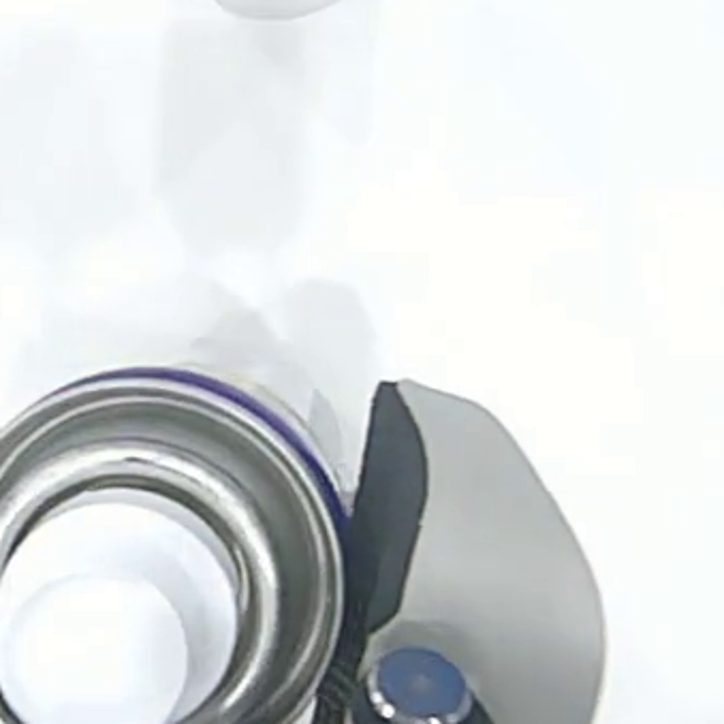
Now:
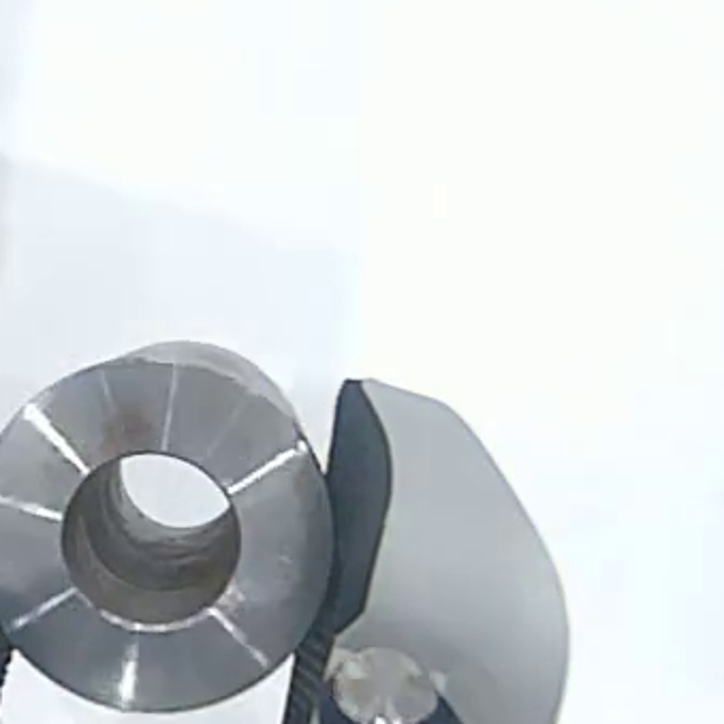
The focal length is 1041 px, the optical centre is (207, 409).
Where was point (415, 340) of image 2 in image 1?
out of view
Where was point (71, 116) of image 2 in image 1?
out of view
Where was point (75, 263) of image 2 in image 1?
out of view
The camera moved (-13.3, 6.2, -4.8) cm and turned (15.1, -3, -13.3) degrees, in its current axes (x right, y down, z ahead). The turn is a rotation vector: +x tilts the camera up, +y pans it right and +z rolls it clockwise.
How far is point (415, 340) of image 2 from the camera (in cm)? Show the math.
Same point in image 1: out of view, so can't triangulate
Depth ≈ 25.9 cm
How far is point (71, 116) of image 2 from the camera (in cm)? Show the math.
Same point in image 1: out of view, so can't triangulate
Depth ≈ 28.5 cm
